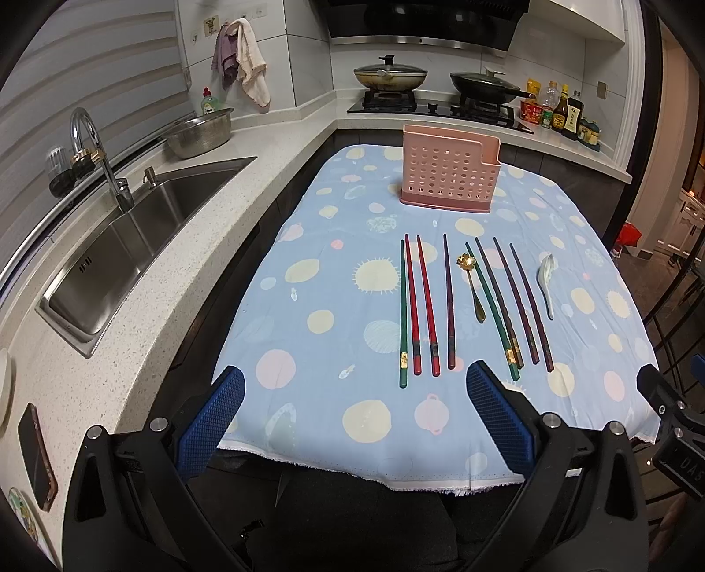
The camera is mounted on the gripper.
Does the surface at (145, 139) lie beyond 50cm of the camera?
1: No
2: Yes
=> 2
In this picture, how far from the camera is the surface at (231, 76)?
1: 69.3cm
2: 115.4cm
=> 1
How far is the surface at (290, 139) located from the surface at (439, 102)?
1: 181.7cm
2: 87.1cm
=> 2
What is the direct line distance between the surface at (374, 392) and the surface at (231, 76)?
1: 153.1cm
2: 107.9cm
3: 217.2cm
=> 2
